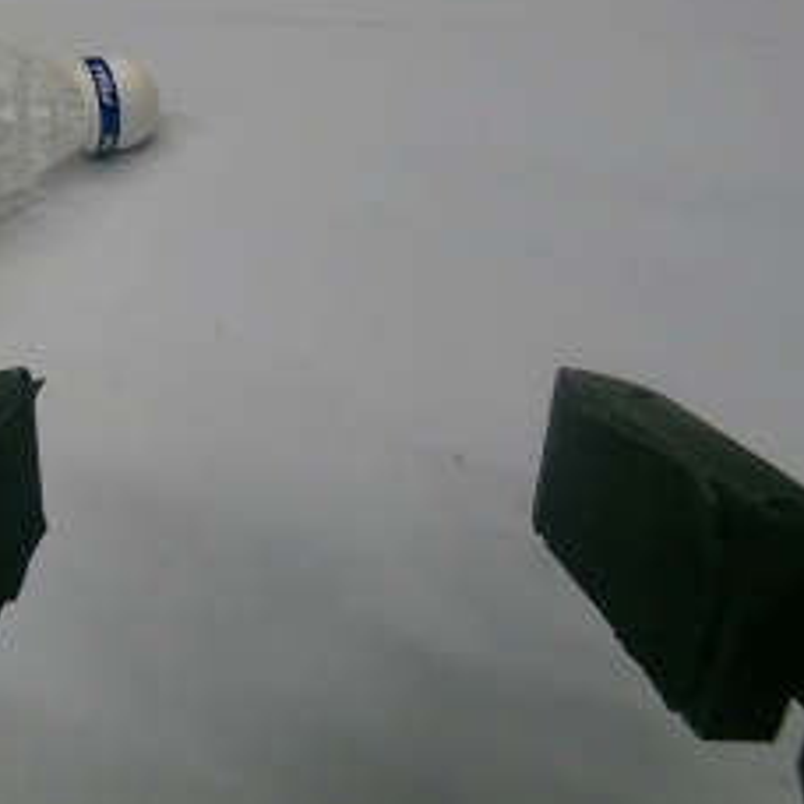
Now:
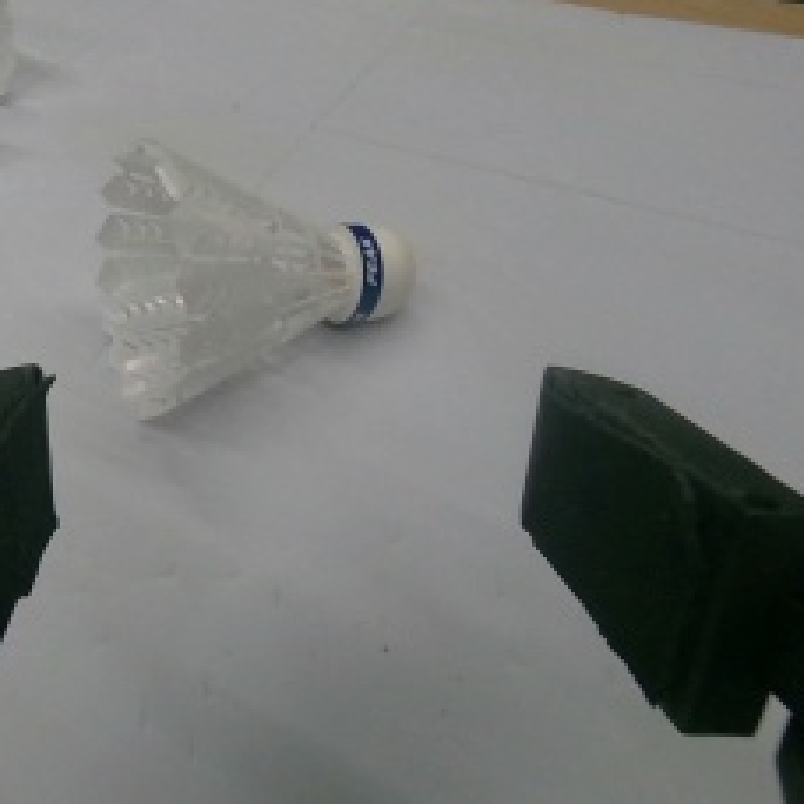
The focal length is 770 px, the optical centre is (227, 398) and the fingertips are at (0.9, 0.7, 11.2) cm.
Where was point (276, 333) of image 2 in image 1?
[33, 164]
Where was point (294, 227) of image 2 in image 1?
[32, 64]
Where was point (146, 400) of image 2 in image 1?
out of view
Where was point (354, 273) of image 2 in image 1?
[90, 96]
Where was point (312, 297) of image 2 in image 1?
[59, 126]
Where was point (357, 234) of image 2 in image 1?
[91, 63]
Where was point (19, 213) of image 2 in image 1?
out of view
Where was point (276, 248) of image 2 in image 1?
[19, 86]
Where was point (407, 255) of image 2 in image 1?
[145, 79]
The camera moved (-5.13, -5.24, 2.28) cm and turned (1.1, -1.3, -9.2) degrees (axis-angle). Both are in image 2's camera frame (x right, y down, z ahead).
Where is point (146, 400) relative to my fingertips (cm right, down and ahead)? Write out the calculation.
Same point in image 1: out of view, so can't triangulate
Depth by eye ≈ 19.0 cm
Right of the camera = (x - centre x) * depth / focal length = (146 - 227) * 19.0 / 770 = -2.0 cm
Down from the camera = (y - centre y) * depth / focal length = (400 - 398) * 19.0 / 770 = 0.0 cm
Offset = (right, down, depth) - fingertips = (-2.0, 0.0, 19.0) - (0.9, 0.7, 11.2) = (-2.9, -0.7, 7.8) cm
Is that point where the fingertips would close? no
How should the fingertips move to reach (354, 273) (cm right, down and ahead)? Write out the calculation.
Same point in image 1: (90, 96)
Lens distortion: small
Corrected for the turn = (90, 96) rotated by (-1.1, 1.3, 9.2) degrees = (157, 97)
Disparity in x = 157 - 354 = -197 px
Pixels from centre = 157 - 227 = -70 px
Depth = (focal length * move right - pixels from centre * move ahead) / disparity = (770 * (-5.13) - (-70) * 2.28) / (-197) = (-3950.1 - (-159.6)) / (-197) = -3790.5 / (-197) = 19.2 cm
Right of the camera = (x - centre x) * depth / focal length = (354 - 227) * 19.2 / 770 = 3.2 cm
Down from the camera = (y - centre y) * depth / focal length = (273 - 398) * 19.2 / 770 = -3.1 cm
Offset = (right, down, depth) - fingertips = (3.2, -3.1, 19.2) - (0.9, 0.7, 11.2) = (2.3, -3.8, 8.0) cm
Is that point where the fingertips would close? no
